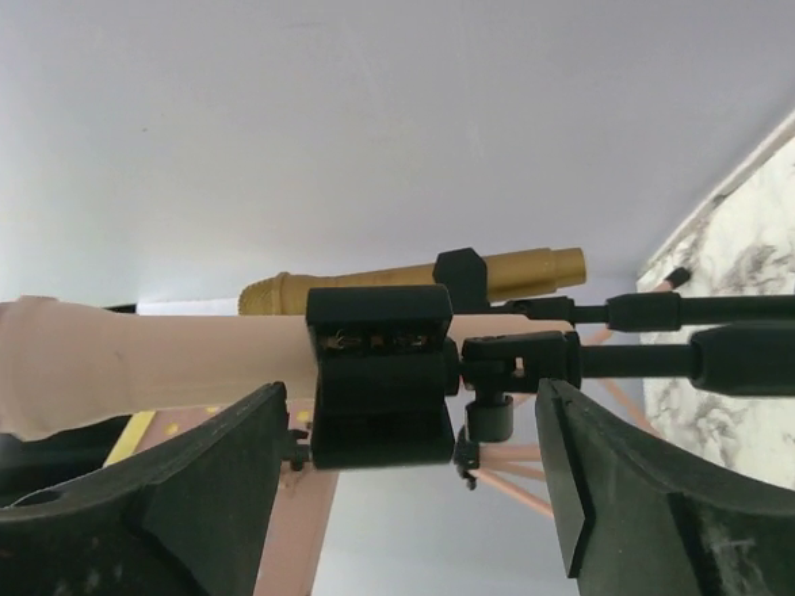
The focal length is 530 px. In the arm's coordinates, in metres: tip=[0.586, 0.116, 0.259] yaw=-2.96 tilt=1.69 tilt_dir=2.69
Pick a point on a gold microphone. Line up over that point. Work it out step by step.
Gold microphone: at (530, 272)
Going straight down, the gripper lands at: (415, 393)
Gap right in the image ≈ 0.210 m
Gap up in the image ≈ -0.004 m
Image right, in the arm's axes = (cos(yaw), sin(yaw)) = (cos(-2.96), sin(-2.96)) = (-0.984, -0.181)
Image up, in the arm's axes = (-sin(yaw), cos(yaw)) = (0.181, -0.984)
Move = gap right × image right + gap up × image up = 0.210 × (-0.984, -0.181) + (-0.004) × (0.181, -0.984) = (-0.207, -0.034) m
New position = tip + move = (0.586, 0.116) + (-0.207, -0.034) = (0.379, 0.082) m
Length of the move = √((-0.207)² + (-0.034)²) = 0.210 m
Lined up already (within 0.02 m)? 0.210 ≥ 0.02, so no
